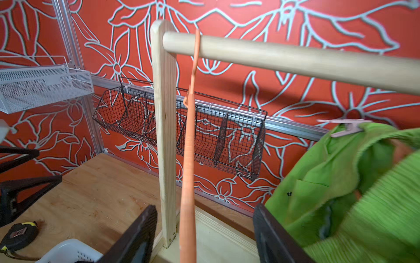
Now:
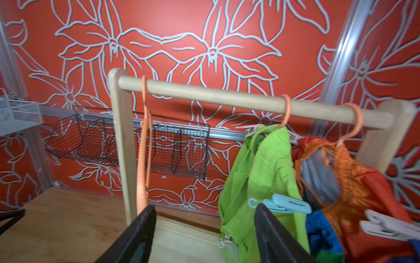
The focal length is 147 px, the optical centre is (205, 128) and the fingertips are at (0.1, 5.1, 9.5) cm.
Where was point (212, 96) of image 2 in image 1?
[313, 63]
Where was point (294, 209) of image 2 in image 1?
out of view
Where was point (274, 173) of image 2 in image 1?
out of view
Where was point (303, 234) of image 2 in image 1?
out of view
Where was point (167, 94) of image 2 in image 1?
[229, 58]
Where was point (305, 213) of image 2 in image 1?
out of view
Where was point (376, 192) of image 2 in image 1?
out of view
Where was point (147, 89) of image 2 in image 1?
[201, 51]
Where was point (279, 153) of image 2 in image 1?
out of view
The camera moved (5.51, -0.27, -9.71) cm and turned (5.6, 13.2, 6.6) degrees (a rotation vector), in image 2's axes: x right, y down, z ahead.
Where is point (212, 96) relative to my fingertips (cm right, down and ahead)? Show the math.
Match in image 1: (313, 63)
Lens distortion: small
Without the rotation = (313, 63) rotated by (-5.6, -13.2, -6.6) degrees = (259, 78)
Shift in x = 259 - 212 = 47 px
Pixels from centre = 259 - 205 = 54 px
Depth = (focal length · move right - pixels from centre · move ahead) / shift = (147 · 5.51 - 54 · (-9.71)) / 47 = (809.97 - (-524.34)) / 47 = 1334.31 / 47 = 28.4 cm
Right of the camera ≈ 1.3 cm
Down from the camera ≈ -5.6 cm
Offset = (right, down, depth) - fingertips = (1.3, -5.6, 28.4) - (0.1, 5.1, 9.5) = (1.2, -10.7, 18.9) cm
Between the fingers? no
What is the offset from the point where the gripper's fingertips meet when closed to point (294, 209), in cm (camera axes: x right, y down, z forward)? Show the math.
Match in image 1: out of view, so can't triangulate
Estimated depth ≈ 18.0 cm
Right of the camera ≈ 10.9 cm
Down from the camera ≈ 9.3 cm
Offset = (right, down, depth) - fingertips = (10.9, 9.3, 18.0) - (0.1, 5.1, 9.5) = (10.8, 4.2, 8.5) cm
Between the fingers? no
